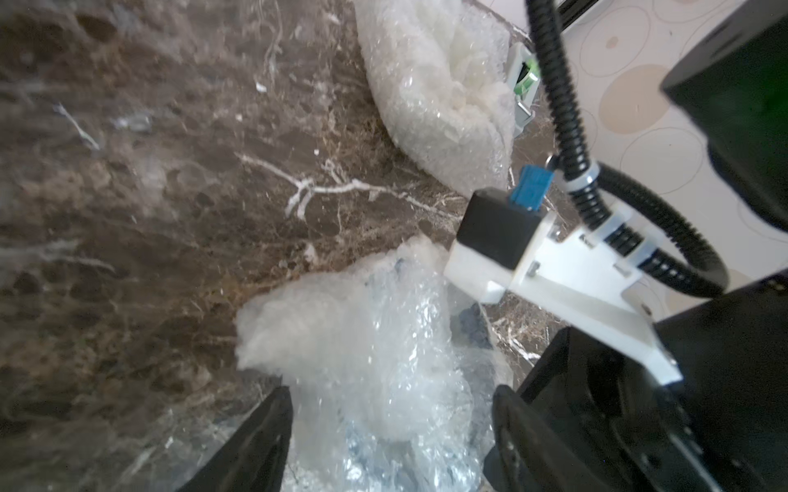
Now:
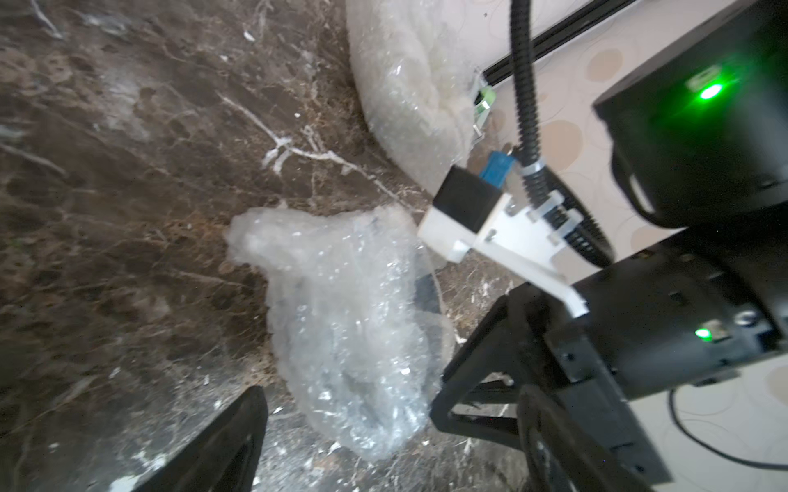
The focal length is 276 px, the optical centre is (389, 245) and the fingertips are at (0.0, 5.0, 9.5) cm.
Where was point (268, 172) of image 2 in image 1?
[292, 219]
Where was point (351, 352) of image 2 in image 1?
[380, 418]
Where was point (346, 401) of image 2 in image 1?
[379, 473]
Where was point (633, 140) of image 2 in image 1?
[736, 134]
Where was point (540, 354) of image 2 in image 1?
[610, 438]
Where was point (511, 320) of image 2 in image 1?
[571, 377]
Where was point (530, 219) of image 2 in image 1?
[586, 244]
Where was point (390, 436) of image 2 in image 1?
out of view
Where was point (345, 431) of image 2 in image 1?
out of view
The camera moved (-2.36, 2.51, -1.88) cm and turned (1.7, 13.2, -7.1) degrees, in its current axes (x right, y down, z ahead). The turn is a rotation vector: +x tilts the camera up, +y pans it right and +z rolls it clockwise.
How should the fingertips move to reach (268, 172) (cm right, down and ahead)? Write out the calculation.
Same point in image 1: (292, 219)
Lens distortion: small
With the camera's turn undone = (292, 219) rotated by (-1.7, -13.2, 7.1) degrees = (218, 207)
Disparity in x = 218 - 268 = -50 px
Pixels from centre = 218 - 389 = -171 px
Depth = (focal length * move right - pixels from centre * move ahead) / disparity = (276 * (-2.36) - (-171) * (-1.88)) / (-50) = (-651.36 - 321.48) / (-50) = -972.84 / (-50) = 19.5 cm
Right of the camera ~ -8.5 cm
Down from the camera ~ -4.8 cm
Offset = (right, down, depth) - fingertips = (-8.5, -4.8, 19.5) - (0.0, 5.0, 9.5) = (-8.5, -9.8, 10.0) cm
Between the fingers? no
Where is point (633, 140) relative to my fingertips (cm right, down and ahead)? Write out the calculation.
Same point in image 1: (736, 134)
Lens distortion: small
With the camera's turn undone = (736, 134) rotated by (-1.7, -13.2, 7.1) degrees = (613, 196)
Disparity in y = 196 - 140 = 56 px
Pixels from centre = 196 - 245 = -49 px
Depth = (focal length * move down - pixels from centre * move ahead) / disparity = (276 * 2.51 - (-49) * (-1.88)) / 56 = (692.76 - 92.12) / 56 = 600.64 / 56 = 10.7 cm
Right of the camera ~ 9.5 cm
Down from the camera ~ -3.8 cm
Offset = (right, down, depth) - fingertips = (9.5, -3.8, 10.7) - (0.0, 5.0, 9.5) = (9.5, -8.8, 1.2) cm
Between the fingers? no
